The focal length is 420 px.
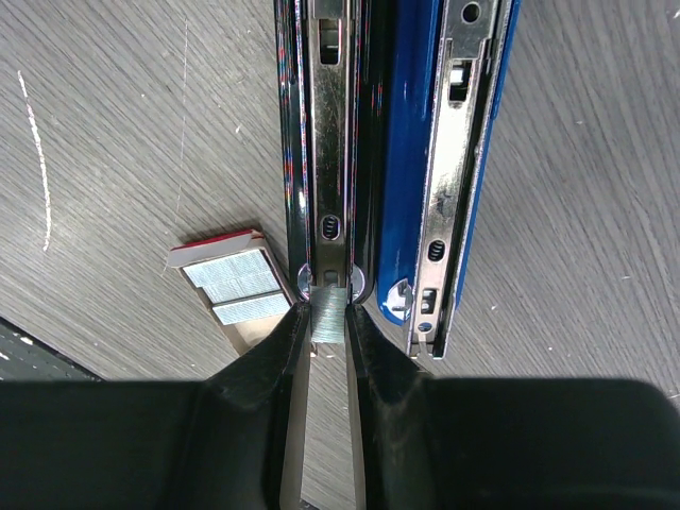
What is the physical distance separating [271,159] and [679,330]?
0.677ft

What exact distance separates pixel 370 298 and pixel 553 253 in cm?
8.0

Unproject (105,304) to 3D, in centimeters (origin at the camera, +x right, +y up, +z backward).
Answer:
(-11.3, -2.2, -20.6)

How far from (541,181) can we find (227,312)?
0.468 ft

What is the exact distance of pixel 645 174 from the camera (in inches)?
5.87

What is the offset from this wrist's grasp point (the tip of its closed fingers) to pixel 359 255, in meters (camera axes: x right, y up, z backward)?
(0.012, 0.020, -0.014)

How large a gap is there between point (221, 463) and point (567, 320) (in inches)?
7.80

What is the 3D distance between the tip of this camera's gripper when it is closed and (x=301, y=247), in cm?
2.7

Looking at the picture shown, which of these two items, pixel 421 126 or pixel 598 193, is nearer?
pixel 421 126

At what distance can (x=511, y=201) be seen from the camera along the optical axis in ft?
0.521

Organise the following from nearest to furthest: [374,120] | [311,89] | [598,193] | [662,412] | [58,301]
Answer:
[662,412] → [311,89] → [374,120] → [598,193] → [58,301]

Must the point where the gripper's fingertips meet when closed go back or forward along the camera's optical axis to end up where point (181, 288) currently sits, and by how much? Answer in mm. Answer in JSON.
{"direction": "forward", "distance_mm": 47}

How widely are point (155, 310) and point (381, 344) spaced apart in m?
0.147

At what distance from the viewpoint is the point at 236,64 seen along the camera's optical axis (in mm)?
133

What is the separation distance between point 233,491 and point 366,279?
132mm

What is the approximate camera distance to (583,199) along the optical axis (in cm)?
15.7

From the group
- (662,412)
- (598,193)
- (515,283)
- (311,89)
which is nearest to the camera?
(662,412)

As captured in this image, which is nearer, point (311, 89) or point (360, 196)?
point (311, 89)

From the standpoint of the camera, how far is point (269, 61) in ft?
0.432

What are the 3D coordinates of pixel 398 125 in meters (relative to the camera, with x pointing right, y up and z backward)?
(0.021, 0.043, -0.133)

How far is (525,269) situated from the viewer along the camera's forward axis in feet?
0.589

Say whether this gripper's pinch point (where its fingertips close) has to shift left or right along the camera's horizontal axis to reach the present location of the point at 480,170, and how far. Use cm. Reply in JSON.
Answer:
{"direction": "right", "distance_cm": 4.9}

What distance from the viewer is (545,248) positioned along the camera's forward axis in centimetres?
17.2

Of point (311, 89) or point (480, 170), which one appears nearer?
point (311, 89)

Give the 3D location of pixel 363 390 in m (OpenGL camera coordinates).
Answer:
(0.005, -0.022, -0.071)

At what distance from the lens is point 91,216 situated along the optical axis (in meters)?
0.173

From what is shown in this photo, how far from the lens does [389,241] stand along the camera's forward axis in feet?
0.532
